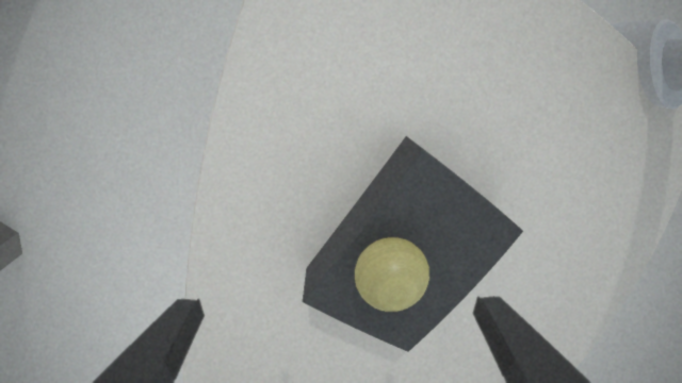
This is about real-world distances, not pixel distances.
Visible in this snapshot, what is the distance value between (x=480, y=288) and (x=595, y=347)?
1.67 meters

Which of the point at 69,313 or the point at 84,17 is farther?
the point at 69,313

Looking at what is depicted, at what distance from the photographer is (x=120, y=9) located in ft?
2.24

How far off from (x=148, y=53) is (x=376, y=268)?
0.89 metres

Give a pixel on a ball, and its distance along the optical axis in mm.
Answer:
(391,275), 162 mm

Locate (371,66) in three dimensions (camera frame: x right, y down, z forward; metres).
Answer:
(0.020, -0.083, 0.207)

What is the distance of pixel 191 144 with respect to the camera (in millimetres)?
825

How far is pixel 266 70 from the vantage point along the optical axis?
206mm

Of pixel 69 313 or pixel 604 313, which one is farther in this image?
pixel 69 313

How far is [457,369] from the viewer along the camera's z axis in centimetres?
30.8

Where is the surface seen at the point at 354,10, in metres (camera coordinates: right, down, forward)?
(0.009, -0.120, 0.194)

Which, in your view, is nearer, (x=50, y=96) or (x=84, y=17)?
(x=84, y=17)

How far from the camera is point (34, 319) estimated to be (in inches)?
42.20

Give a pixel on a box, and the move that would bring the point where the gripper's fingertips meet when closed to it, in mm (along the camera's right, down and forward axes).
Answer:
(423,219), offset (51, -20, 100)

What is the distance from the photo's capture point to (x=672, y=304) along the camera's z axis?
1180 millimetres

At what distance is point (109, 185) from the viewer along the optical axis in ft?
2.81

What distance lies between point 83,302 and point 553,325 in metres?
1.53

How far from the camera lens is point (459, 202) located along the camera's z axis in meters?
0.19

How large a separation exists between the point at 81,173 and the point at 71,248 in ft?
1.08
